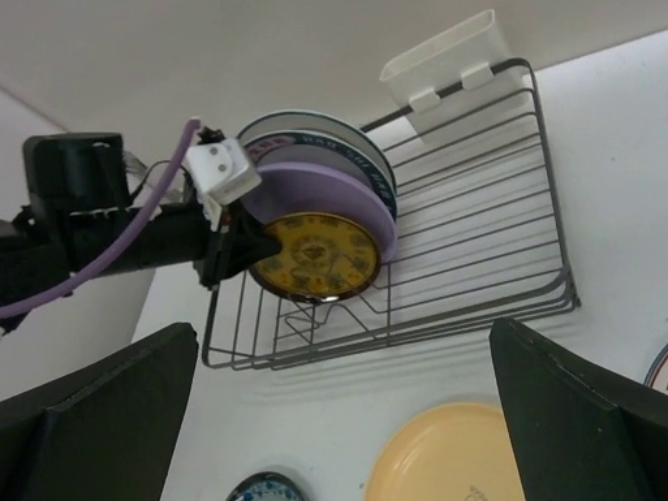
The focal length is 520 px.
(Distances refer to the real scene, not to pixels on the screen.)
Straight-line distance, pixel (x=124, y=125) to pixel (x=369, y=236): five hundred seventy millimetres.
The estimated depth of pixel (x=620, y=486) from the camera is seventy-two millimetres.
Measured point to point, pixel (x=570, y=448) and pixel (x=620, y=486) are eighteen millimetres apart.
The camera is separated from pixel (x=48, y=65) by eight hundred one millimetres.
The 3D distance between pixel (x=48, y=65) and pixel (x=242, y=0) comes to three hundred seventy-three millimetres.
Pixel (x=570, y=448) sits ninety millimetres from the camera.
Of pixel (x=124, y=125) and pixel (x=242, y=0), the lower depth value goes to pixel (x=242, y=0).
